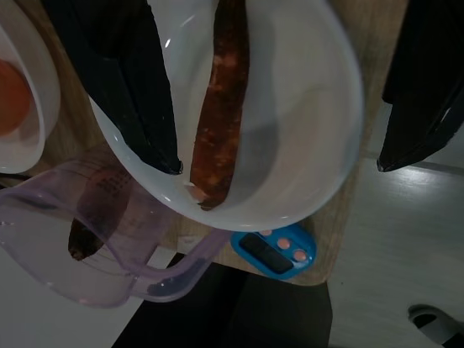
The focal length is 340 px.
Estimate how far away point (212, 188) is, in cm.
21.8
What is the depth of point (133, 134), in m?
0.08
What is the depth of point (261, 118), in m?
0.24
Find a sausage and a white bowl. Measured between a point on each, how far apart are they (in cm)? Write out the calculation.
Sausage: at (218, 129), depth: about 20.4 cm
White bowl: at (303, 119), depth: about 22.3 cm
Gap across the image: about 5.4 cm
Depth gap = 22.3 - 20.4 = 1.9 cm
Straight-line distance = sqrt(gap across the image^2 + depth gap^2) = sqrt(5.4^2 + 1.9^2) = 5.7 cm
